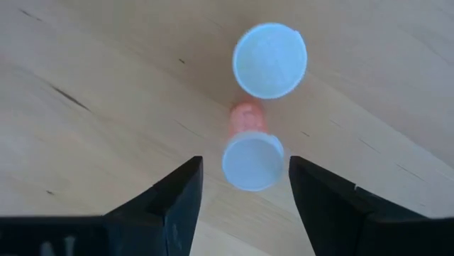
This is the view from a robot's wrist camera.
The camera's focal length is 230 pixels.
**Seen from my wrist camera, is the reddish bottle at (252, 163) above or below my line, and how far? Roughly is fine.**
1 cm up

